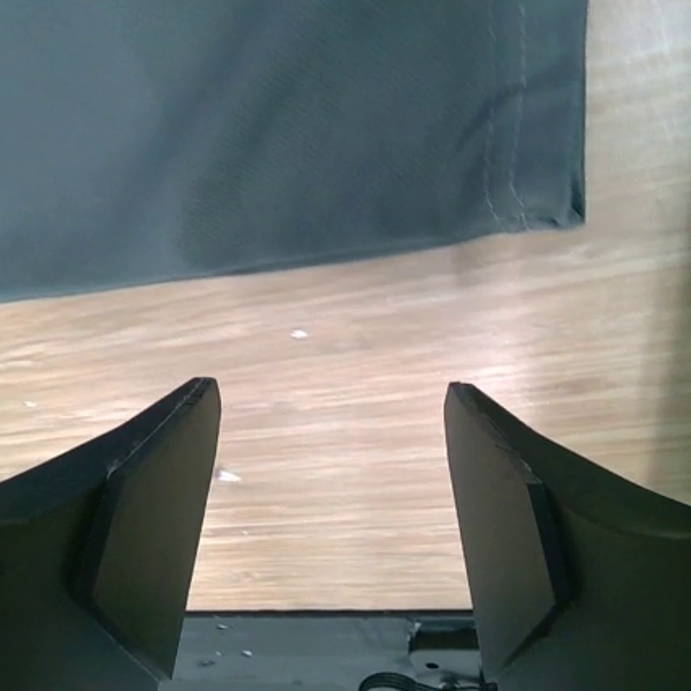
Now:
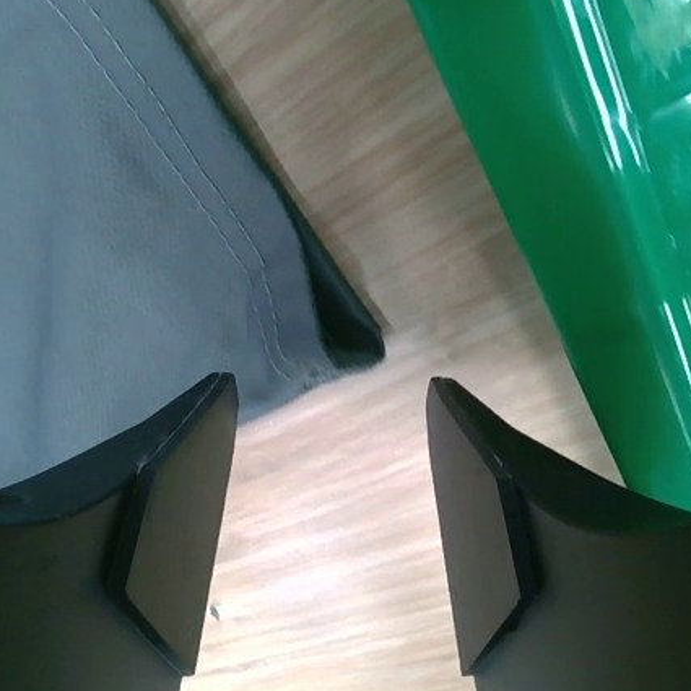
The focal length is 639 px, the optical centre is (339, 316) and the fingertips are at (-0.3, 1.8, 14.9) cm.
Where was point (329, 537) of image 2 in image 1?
[378, 425]
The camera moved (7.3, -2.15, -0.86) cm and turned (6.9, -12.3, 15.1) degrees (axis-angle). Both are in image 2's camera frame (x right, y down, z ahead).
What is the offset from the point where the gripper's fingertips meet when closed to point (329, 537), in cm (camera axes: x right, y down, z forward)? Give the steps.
In image 1: (378, 425)
Lens distortion: small
With the camera's turn undone = (378, 425) rotated by (-6.9, 12.3, -15.1) degrees = (562, 478)
Parallax in x = 562 - 329 = 233 px
Pixels from centre = 562 - 339 = 223 px
Depth = (focal length * move right - pixels from centre * move ahead) / parallax = (639 * 7.3 - 223 * (-0.86)) / 233 = (4664.7 - (-191.78)) / 233 = 4856.48 / 233 = 20.8 cm
Right of the camera = (x - centre x) * depth / focal length = (329 - 339) * 20.8 / 639 = -0.3 cm
Down from the camera = (y - centre y) * depth / focal length = (537 - 316) * 20.8 / 639 = 7.2 cm
Offset = (right, down, depth) - fingertips = (-0.3, 7.2, 20.8) - (-0.3, 1.8, 14.9) = (0.0, 5.4, 5.9) cm
Is that point where the fingertips would close? no
